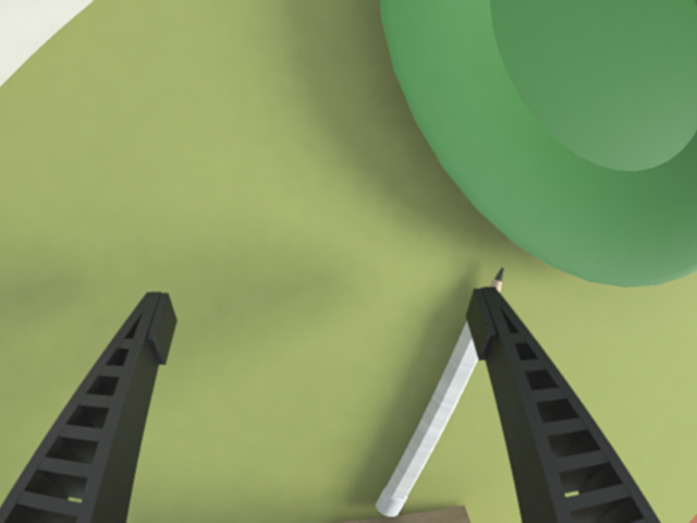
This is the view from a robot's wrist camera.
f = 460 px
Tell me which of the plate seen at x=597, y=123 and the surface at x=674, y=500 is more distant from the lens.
The surface at x=674, y=500.
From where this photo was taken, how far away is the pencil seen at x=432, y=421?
About 15.6 cm.
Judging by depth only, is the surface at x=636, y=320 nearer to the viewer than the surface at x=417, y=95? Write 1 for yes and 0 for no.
0
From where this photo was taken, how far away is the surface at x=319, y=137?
About 14.6 cm.
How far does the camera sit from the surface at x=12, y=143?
About 14.0 cm.
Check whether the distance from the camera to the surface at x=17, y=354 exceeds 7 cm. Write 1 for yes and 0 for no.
1
